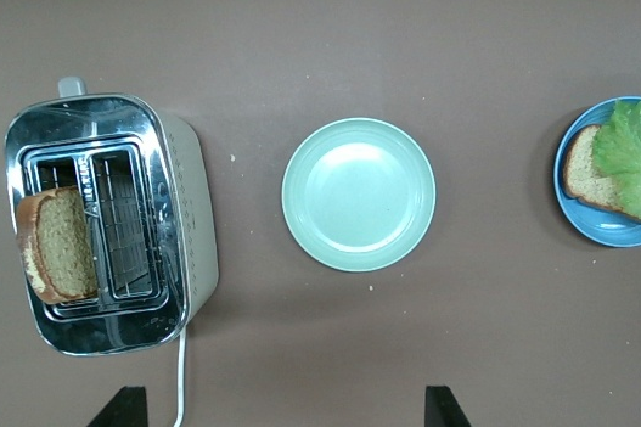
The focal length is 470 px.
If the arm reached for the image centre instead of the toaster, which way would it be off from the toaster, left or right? right
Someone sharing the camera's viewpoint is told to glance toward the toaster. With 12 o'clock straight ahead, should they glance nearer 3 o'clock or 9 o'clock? 9 o'clock
